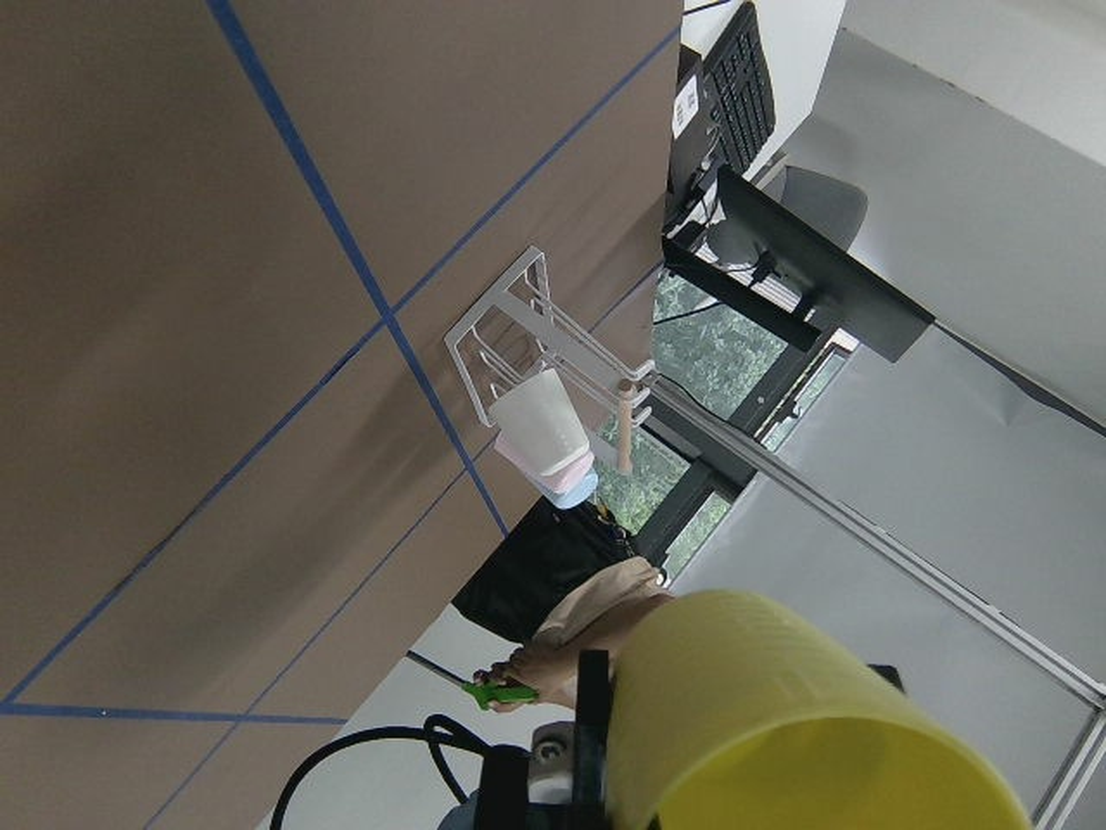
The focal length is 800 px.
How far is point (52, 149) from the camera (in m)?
0.353
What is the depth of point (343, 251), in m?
0.560
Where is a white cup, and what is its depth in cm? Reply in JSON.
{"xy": [536, 415], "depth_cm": 73.3}
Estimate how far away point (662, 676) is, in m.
0.180
